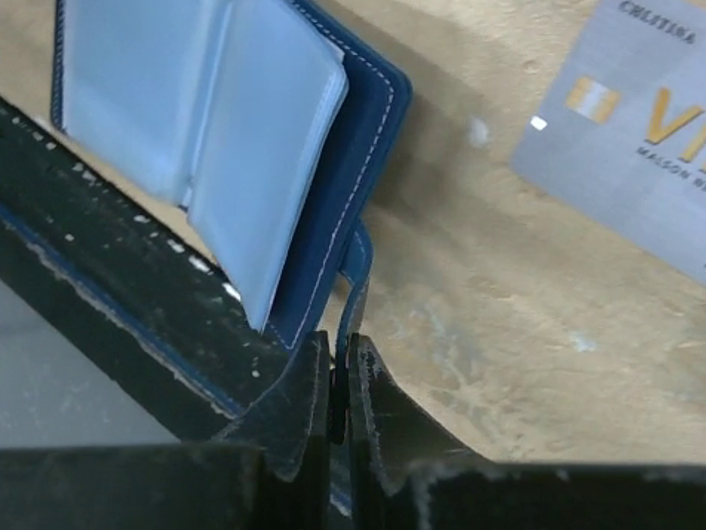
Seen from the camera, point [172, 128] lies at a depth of 20.7 cm.
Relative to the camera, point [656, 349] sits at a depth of 16.4 cm.
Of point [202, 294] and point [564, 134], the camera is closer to point [564, 134].
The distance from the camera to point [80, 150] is 25.7 cm.
